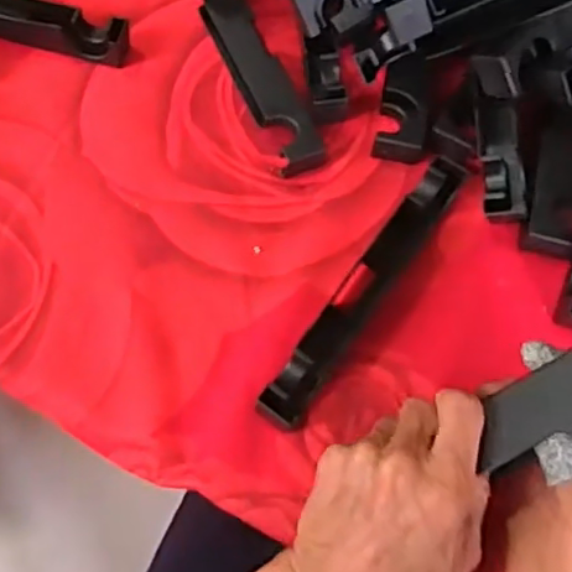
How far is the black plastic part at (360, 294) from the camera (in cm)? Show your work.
Edge pixels: (452, 162), (272, 422)
Actual size ~ 18.8 cm
Size in the image = sqrt((452 - 272)**2 + (422 - 162)**2) = 316 px
Focal length ~ 720 px
Depth = focal length * actual size / size in the image = 720 * 18.8 / 316 = 42.8 cm
